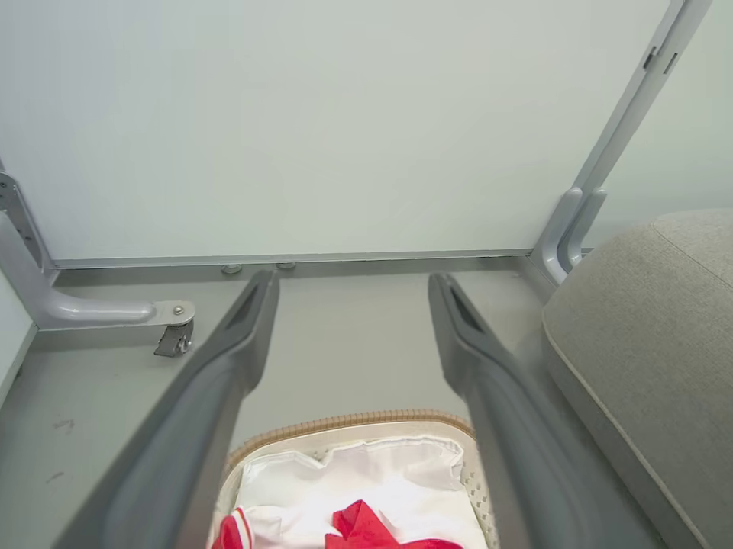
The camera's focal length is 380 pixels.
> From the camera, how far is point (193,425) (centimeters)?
6.2 cm
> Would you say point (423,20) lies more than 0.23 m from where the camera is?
yes
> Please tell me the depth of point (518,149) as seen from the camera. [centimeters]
66.2 cm
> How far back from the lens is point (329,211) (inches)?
25.4 in
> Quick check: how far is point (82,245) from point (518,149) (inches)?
29.7 in
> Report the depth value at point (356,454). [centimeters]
42.4 cm
